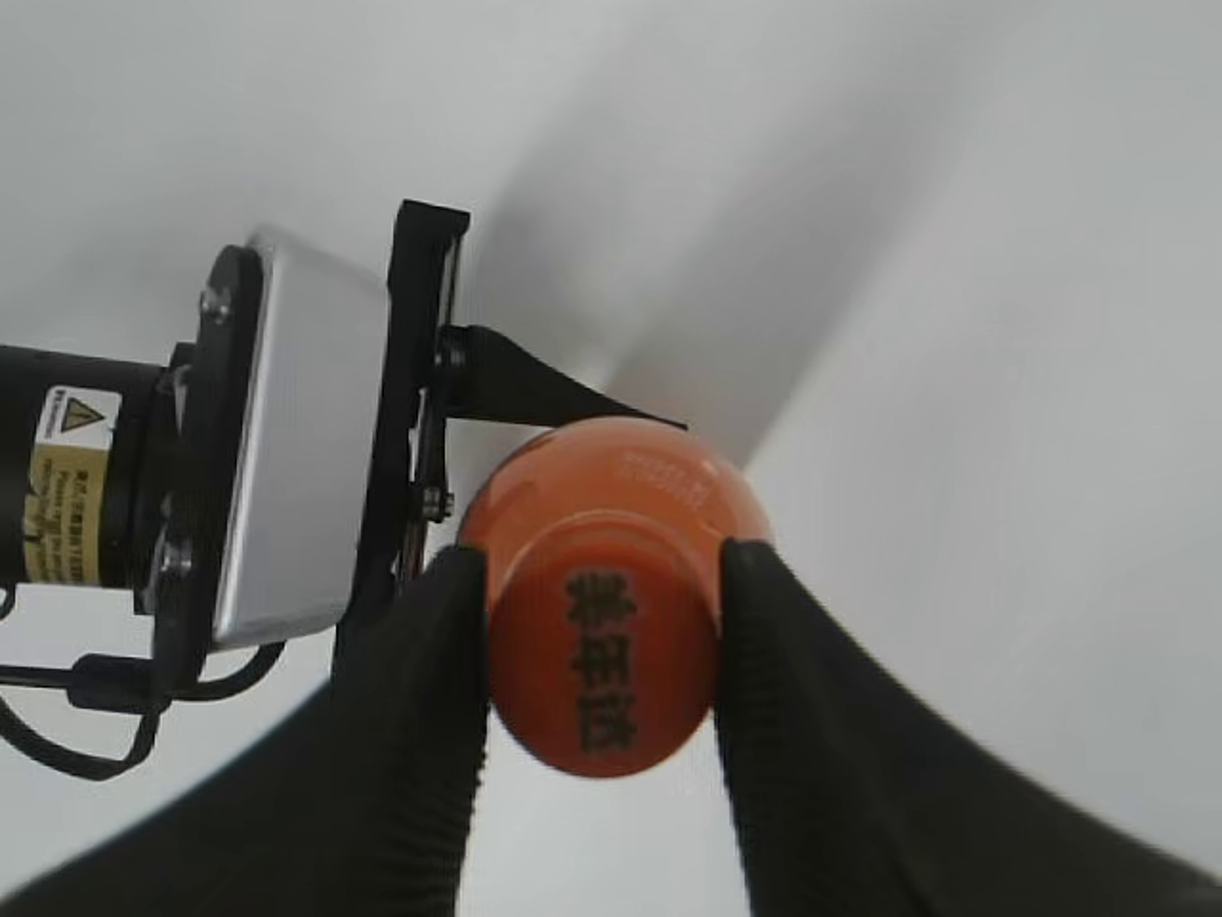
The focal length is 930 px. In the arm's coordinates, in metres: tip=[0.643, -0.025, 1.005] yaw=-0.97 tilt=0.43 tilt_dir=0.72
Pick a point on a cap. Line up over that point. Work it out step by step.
Cap: at (602, 642)
Where the gripper would land: (606, 620)
Offset right in the picture ≈ -0.001 m
Offset up in the picture ≈ -0.001 m
Picture right, in the arm's axes = (cos(yaw), sin(yaw)) = (cos(-0.97), sin(-0.97)) = (0.565, -0.825)
Picture up, in the arm's axes = (-sin(yaw), cos(yaw)) = (0.825, 0.565)
Move = offset right × picture right + offset up × picture up = -0.001 × (0.565, -0.825) + (-0.001) × (0.825, 0.565) = (-0.001, 0.000) m
Goal = tip + move = (0.643, -0.025) + (-0.001, 0.000) = (0.642, -0.025) m
Length of the move = √((-0.001)² + 0.000²) = 0.001 m
Lined up before moving (within 0.02 m)? 0.001 < 0.02, so yes
